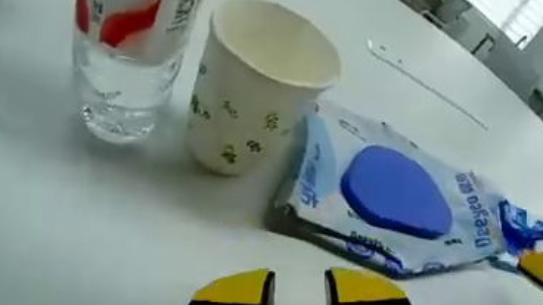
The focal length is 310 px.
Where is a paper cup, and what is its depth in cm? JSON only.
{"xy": [250, 41], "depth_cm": 15.8}
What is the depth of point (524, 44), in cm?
270.7
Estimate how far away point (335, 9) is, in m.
0.492
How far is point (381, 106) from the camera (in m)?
0.331
